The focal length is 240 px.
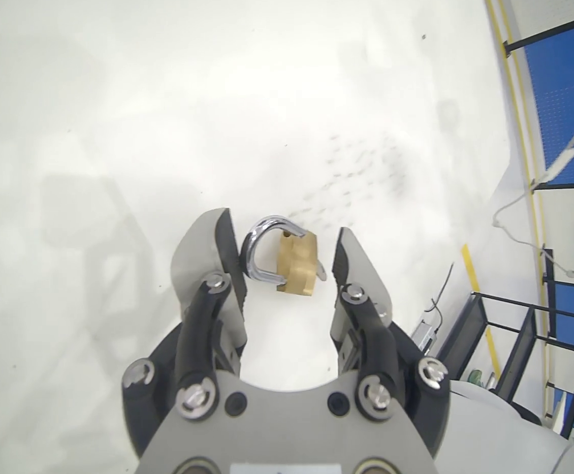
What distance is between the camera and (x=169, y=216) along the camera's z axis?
5.54 inches

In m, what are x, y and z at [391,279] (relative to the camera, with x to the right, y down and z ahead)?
(0.113, 0.046, 0.258)

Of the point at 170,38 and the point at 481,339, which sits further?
the point at 481,339

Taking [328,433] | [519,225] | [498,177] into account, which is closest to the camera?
[328,433]

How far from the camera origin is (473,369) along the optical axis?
2.152 meters

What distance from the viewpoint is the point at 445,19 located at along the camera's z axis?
0.272 m

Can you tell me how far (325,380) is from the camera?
0.736ft

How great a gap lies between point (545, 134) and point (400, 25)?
3280 millimetres

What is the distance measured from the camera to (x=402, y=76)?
23.5 centimetres

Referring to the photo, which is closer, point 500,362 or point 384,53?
point 384,53

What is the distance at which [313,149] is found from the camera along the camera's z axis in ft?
0.611

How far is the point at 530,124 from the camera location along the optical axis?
87.61 inches

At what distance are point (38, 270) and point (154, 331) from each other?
65 millimetres

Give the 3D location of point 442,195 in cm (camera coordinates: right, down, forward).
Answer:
(19.6, -5.2, 29.7)

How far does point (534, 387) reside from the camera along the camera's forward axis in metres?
3.234

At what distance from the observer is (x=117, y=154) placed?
125mm

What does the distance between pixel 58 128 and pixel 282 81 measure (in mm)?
134

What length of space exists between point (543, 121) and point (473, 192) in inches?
121.03

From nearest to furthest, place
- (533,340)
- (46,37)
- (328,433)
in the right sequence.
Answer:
(328,433) → (46,37) → (533,340)

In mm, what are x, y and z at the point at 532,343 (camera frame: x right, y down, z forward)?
(1819, 791, 1628)

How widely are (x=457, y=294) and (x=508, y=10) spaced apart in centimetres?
248.2

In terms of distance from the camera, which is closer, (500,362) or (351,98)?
(351,98)

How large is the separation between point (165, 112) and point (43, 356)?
14.3 cm
